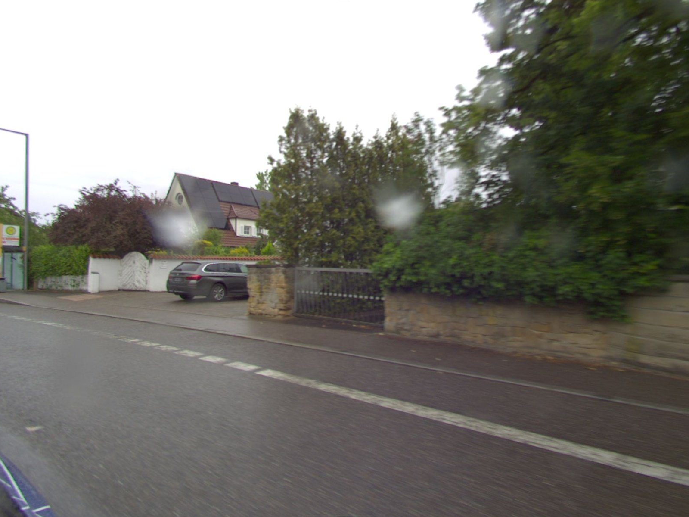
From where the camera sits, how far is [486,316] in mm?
6893

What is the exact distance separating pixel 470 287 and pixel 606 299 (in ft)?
6.29

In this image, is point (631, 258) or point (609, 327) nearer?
point (631, 258)

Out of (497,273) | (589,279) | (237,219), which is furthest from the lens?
(237,219)

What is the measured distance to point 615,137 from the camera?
6033 mm

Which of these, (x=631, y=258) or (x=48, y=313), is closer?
(x=631, y=258)

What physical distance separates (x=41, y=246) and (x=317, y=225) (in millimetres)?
22452

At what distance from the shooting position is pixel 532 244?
617 centimetres

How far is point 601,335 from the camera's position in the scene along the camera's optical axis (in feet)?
19.1

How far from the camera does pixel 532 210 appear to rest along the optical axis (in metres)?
6.84

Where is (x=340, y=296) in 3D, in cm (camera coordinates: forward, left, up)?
(1132, 10, -98)

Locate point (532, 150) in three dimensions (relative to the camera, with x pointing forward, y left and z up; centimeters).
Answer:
(604, -265, 149)

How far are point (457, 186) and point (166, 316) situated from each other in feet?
27.4

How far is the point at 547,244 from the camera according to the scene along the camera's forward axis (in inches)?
236

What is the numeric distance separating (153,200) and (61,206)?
174 inches

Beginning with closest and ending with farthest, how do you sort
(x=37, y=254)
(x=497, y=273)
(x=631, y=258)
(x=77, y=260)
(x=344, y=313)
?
(x=631, y=258)
(x=497, y=273)
(x=344, y=313)
(x=77, y=260)
(x=37, y=254)

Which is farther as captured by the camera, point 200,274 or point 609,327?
point 200,274

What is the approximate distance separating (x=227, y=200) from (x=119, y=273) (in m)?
24.6

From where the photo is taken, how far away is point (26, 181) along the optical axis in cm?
2272

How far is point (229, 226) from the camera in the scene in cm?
4192

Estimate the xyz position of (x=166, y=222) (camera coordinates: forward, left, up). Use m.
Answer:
(20.25, 8.39, 1.65)

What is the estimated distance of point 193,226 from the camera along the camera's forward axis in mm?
33112

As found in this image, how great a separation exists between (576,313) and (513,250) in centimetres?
120
